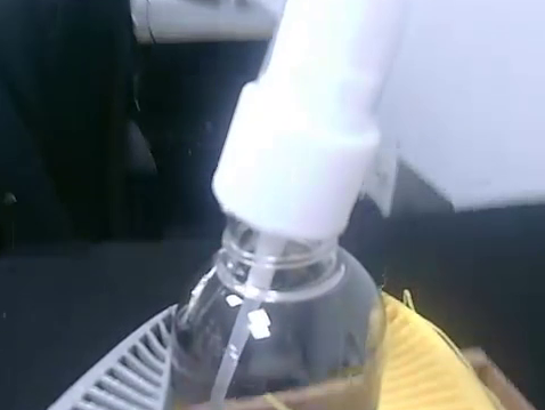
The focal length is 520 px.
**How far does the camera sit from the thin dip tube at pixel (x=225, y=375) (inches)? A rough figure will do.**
4

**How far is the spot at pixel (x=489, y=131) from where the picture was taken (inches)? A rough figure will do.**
45

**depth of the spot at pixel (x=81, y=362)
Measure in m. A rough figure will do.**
0.31

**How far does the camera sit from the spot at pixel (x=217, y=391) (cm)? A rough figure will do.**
9

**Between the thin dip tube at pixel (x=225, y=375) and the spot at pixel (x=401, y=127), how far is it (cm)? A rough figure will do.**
144

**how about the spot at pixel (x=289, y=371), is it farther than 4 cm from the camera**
Yes.

